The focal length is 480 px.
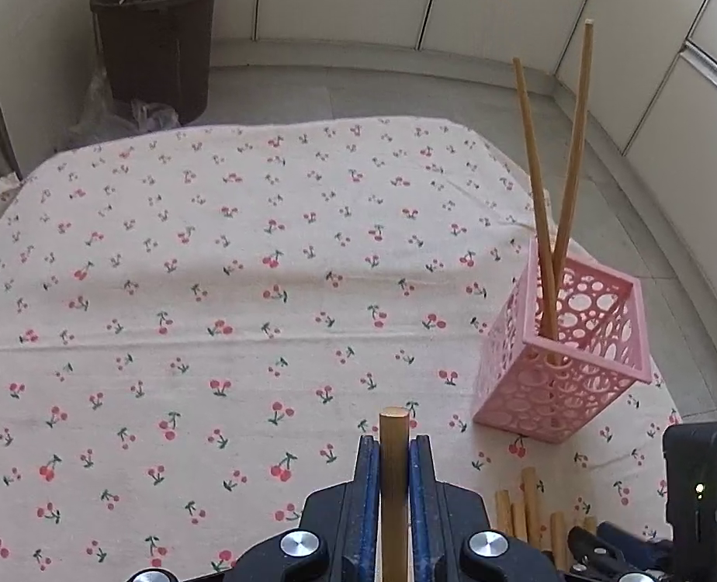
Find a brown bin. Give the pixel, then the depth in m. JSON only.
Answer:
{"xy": [157, 38], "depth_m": 0.719}

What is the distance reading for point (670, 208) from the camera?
80.7cm

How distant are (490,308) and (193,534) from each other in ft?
0.862

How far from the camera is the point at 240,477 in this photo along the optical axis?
0.256m

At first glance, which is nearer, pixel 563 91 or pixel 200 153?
pixel 200 153

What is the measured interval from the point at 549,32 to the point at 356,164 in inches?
38.59

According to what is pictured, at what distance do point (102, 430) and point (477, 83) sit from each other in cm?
125.5

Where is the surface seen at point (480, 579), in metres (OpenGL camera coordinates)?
(0.020, -0.049, -0.069)

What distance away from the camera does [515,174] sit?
0.514 m

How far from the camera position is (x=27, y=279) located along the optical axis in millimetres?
322

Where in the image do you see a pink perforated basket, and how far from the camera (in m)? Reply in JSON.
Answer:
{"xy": [561, 355], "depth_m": 0.218}

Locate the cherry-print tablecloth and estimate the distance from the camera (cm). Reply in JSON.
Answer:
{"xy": [179, 323], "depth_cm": 31.6}

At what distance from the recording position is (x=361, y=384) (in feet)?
1.003

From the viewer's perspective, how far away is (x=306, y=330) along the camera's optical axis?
0.326 metres

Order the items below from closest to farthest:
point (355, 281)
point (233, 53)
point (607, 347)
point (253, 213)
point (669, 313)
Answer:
point (607, 347) < point (355, 281) < point (253, 213) < point (669, 313) < point (233, 53)

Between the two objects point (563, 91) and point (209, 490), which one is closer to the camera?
point (209, 490)

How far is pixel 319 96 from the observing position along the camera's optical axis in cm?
104.4

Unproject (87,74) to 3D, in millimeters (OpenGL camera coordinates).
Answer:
(-606, 491, -862)

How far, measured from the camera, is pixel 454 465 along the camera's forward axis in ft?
0.910

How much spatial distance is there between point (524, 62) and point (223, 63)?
0.787 m
